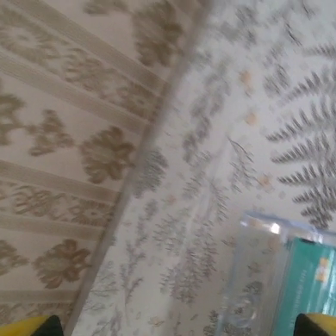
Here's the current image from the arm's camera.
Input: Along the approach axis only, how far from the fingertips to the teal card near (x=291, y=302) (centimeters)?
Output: 4.7 centimeters more.
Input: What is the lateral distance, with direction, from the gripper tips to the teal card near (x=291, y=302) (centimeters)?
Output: 5.2 centimeters to the right, more or less.
